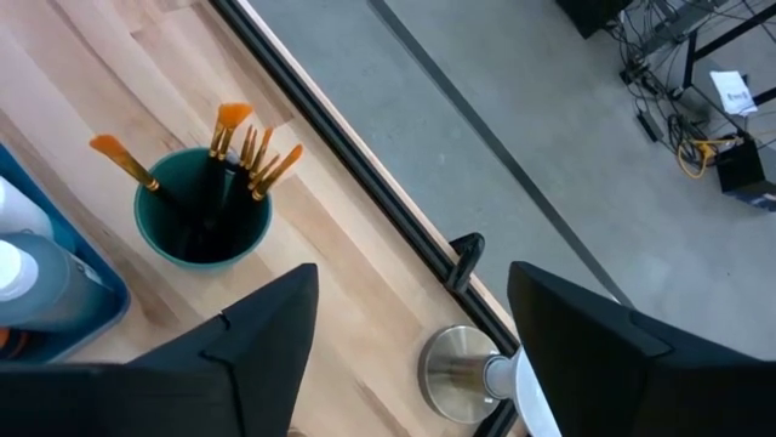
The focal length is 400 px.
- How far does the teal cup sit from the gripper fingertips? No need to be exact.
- 0.24 m.
